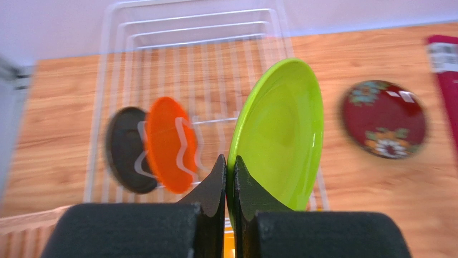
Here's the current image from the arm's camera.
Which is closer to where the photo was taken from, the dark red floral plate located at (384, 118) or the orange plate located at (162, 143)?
The orange plate
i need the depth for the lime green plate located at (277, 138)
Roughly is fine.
About 21 centimetres
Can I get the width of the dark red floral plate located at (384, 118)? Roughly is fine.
About 15 centimetres
